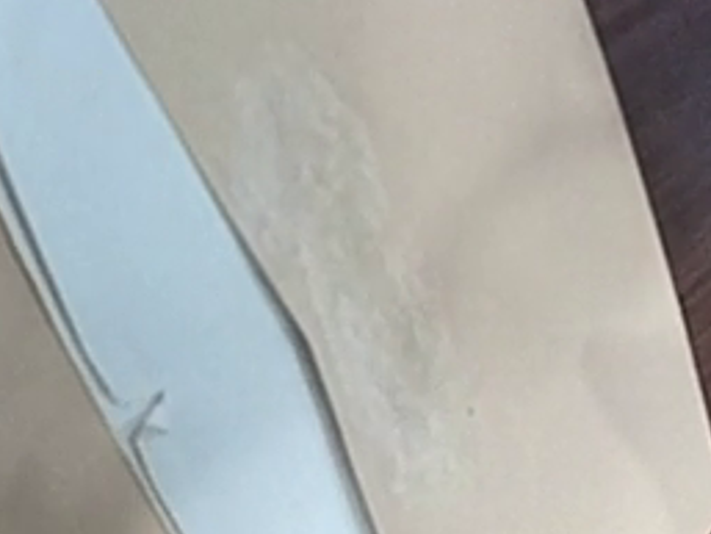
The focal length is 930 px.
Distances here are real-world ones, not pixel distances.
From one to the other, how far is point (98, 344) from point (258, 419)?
0.027 metres

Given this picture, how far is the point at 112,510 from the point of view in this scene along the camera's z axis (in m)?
0.117

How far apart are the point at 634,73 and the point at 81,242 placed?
0.116m

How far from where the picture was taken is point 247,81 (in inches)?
4.83

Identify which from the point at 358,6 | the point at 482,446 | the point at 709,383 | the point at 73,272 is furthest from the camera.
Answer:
the point at 709,383

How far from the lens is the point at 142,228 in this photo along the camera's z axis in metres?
0.116

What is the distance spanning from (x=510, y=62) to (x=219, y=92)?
0.183ft

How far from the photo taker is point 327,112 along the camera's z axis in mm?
131

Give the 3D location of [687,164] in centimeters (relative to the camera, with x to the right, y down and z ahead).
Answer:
(7.1, -2.1, 18.9)

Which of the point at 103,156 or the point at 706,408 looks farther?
the point at 706,408

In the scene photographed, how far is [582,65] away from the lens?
164mm

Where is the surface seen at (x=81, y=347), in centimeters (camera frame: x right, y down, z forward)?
(-3.4, 1.0, 11.2)

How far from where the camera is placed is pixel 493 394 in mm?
156

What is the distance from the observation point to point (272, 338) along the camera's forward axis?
0.422 feet

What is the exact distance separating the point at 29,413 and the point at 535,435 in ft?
0.301

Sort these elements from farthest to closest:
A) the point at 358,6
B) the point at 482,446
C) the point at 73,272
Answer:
the point at 482,446 > the point at 358,6 > the point at 73,272

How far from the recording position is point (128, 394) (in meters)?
0.116

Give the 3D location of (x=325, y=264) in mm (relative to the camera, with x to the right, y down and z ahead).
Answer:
(-4, 0, 133)

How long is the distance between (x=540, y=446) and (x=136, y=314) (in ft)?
0.272

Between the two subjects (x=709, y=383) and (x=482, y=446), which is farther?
(x=709, y=383)

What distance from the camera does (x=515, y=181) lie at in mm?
155

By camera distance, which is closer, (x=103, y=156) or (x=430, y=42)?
(x=103, y=156)

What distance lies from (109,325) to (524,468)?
0.084 metres
